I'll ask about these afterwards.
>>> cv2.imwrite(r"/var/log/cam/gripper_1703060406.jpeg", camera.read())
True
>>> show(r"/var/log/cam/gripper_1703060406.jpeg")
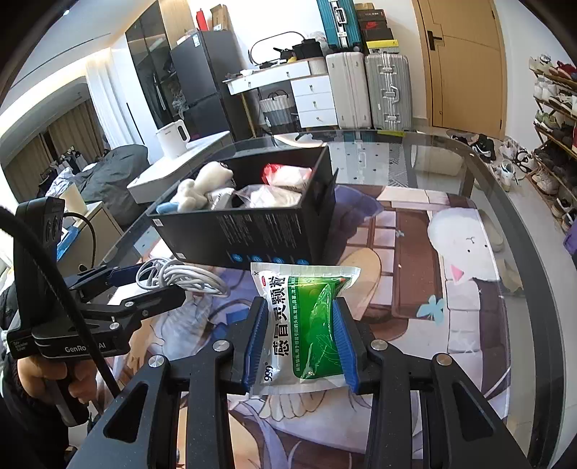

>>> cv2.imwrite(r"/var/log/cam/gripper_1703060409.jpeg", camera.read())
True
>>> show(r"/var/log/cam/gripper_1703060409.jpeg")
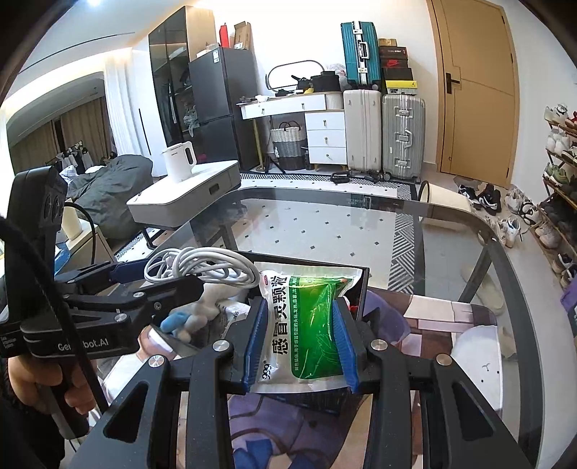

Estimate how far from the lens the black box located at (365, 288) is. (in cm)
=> approximately 17.6 cm
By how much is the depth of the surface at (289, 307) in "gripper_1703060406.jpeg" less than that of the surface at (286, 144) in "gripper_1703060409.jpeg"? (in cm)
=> 179.6 cm
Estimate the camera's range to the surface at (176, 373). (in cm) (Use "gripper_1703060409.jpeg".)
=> approximately 6.3 cm
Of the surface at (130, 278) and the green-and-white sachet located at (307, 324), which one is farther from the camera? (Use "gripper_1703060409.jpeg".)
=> the surface at (130, 278)
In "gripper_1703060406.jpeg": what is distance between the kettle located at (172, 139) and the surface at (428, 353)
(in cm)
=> approximately 146.9 cm
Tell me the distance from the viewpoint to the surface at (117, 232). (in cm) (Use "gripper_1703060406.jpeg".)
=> approximately 60.3 cm
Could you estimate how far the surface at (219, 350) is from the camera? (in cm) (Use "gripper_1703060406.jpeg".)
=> approximately 7.2 cm
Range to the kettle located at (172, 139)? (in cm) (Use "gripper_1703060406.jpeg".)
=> approximately 105.7 cm
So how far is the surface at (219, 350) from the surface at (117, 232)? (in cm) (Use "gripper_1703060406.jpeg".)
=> approximately 83.6 cm
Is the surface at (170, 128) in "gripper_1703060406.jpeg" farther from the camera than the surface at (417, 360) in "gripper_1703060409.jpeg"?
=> yes
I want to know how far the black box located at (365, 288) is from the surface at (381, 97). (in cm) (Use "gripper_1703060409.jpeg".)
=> approximately 176.8 cm
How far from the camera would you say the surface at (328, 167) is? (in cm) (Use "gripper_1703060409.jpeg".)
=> approximately 194.8 cm
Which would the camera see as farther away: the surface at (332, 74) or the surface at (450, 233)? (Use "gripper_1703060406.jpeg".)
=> the surface at (332, 74)
